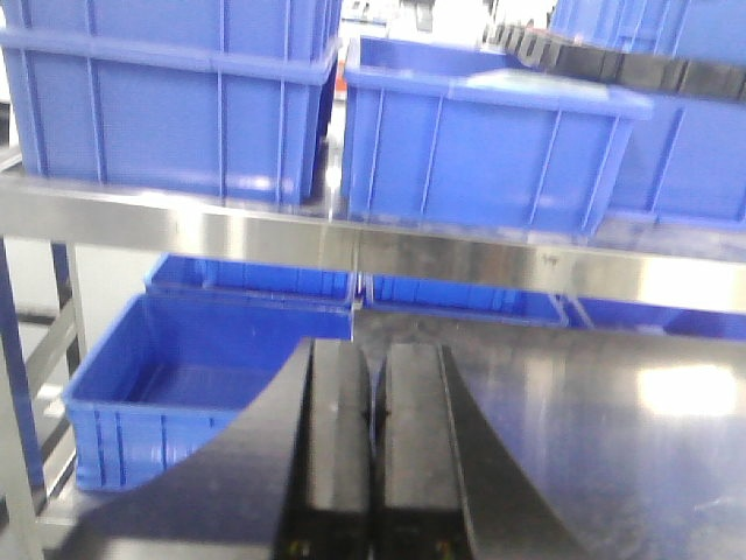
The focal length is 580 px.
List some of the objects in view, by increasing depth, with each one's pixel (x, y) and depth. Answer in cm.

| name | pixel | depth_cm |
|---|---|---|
| metal shelf | [613, 428] | 53.0 |
| blue plastic crate | [208, 123] | 63.6 |
| metal shelf | [664, 265] | 65.6 |
| blue plastic bin | [444, 134] | 65.6 |
| blue plastic crate | [687, 163] | 77.2 |
| blue plastic bin | [170, 373] | 117.2 |
| blue plastic crate | [174, 274] | 127.6 |

